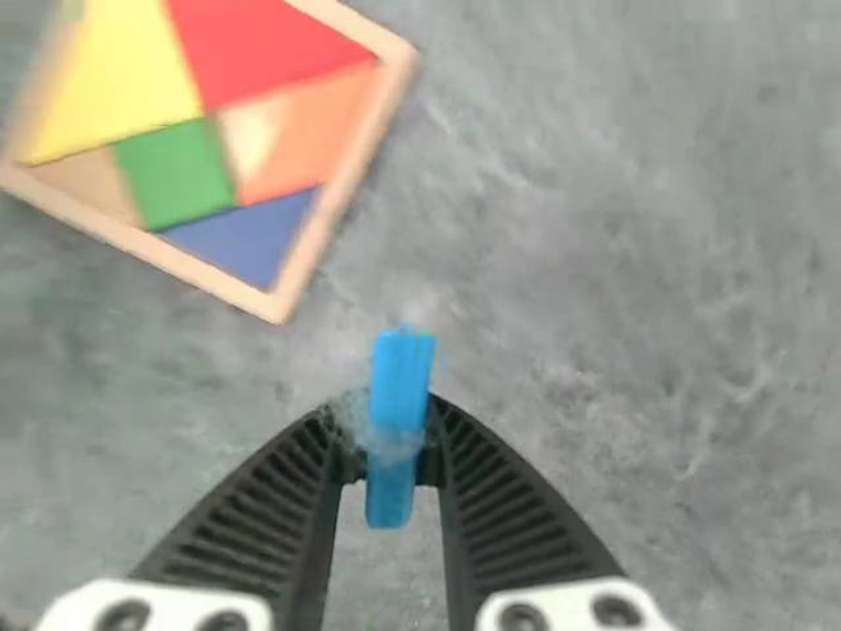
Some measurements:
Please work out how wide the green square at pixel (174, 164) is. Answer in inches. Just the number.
1.4
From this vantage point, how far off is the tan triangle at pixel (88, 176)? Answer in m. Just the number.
0.223
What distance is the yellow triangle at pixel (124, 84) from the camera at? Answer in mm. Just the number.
220
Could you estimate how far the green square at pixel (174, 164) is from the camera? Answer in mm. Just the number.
224
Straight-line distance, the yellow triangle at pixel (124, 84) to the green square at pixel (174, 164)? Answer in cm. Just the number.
3.3
